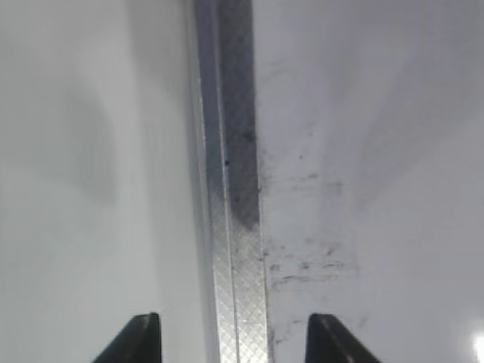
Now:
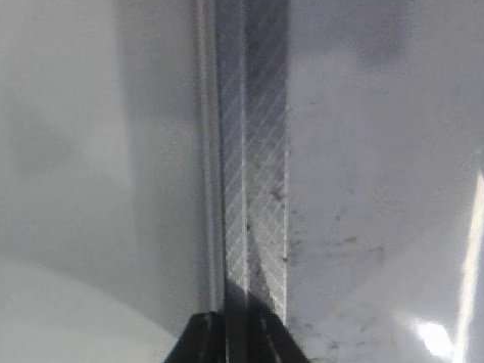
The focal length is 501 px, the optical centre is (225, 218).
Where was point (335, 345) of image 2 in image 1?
[306, 265]
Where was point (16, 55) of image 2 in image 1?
[56, 35]
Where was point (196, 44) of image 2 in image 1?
[184, 24]
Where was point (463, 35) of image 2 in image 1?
[393, 10]
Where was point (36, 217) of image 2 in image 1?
[71, 155]
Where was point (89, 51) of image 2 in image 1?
[107, 31]
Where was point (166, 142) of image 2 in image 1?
[165, 98]
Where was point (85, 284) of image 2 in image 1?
[107, 209]
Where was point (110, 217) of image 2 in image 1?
[125, 156]
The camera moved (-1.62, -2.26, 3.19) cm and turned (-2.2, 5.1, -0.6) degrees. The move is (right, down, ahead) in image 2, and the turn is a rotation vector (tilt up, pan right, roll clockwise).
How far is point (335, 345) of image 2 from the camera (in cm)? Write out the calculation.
Same point in image 1: (306, 265)
Lens distortion: small
Corrected for the turn = (306, 265) rotated by (2.2, -5.1, 0.6) degrees = (260, 246)
Shift in y = 246 - 345 = -99 px
Pixels from centre = 246 - 218 = 28 px
Depth = (focal length * move down - pixels from centre * move ahead) / shift = (501 * (-2.26) - 28 * 3.19) / (-99) = (-1132.26 - 89.32) / (-99) = -1221.58 / (-99) = 12.3 cm
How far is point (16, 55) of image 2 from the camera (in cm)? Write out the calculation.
Same point in image 1: (56, 35)
Lens distortion: small
Corrected for the turn = (56, 35) rotated by (2.2, -5.1, 0.6) degrees = (4, 4)
Shift in y = 4 - 55 = -51 px
Pixels from centre = 4 - 218 = -214 px
Depth = (focal length * move down - pixels from centre * move ahead) / shift = (501 * (-2.26) - (-214) * 3.19) / (-51) = (-1132.26 - (-682.66)) / (-51) = -449.6 / (-51) = 8.8 cm
